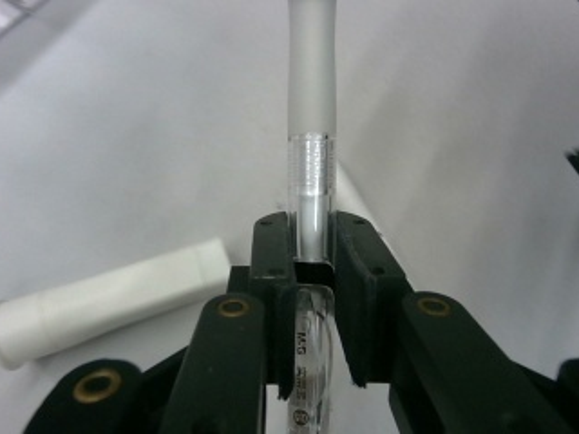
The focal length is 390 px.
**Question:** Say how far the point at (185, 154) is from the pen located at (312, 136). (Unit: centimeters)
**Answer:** approx. 8.6 centimeters

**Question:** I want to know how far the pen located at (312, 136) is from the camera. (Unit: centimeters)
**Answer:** approx. 12.7 centimeters

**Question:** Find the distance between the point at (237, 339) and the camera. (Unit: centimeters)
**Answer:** approx. 6.3 centimeters

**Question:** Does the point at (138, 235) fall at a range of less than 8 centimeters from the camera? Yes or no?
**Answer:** no

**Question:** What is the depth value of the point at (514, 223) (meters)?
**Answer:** approx. 0.194 meters

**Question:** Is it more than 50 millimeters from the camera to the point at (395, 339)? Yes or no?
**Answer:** yes

